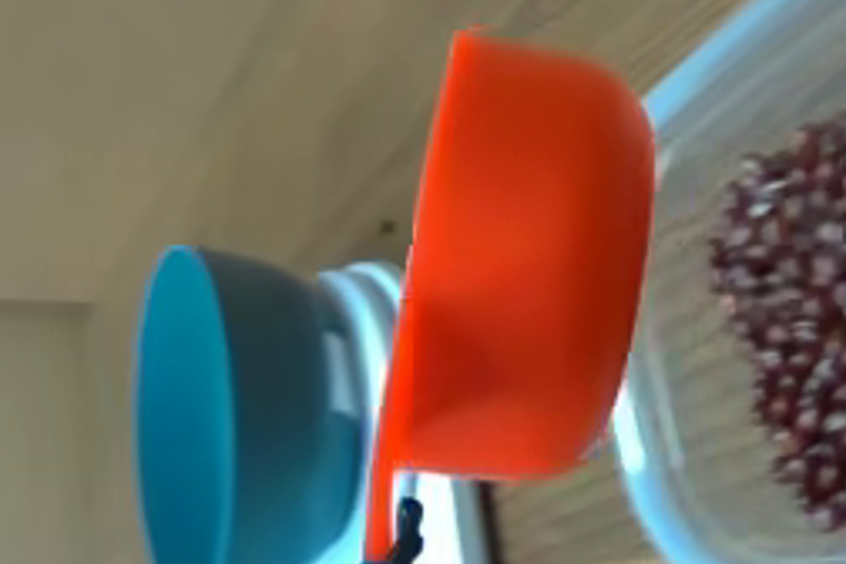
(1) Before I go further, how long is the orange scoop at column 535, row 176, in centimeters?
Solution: Maybe 5.7 centimeters.
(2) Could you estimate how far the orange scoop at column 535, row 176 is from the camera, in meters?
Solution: Roughly 0.135 meters.
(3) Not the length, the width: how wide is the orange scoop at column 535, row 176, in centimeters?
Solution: The orange scoop at column 535, row 176: about 3.0 centimeters.
